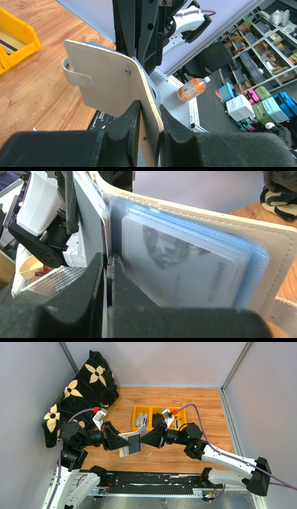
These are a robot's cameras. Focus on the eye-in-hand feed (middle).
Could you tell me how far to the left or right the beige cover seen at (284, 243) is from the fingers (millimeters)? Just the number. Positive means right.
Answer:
+69
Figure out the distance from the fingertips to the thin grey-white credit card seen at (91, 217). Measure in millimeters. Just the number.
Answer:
26
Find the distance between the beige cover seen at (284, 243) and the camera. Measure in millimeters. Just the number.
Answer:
103
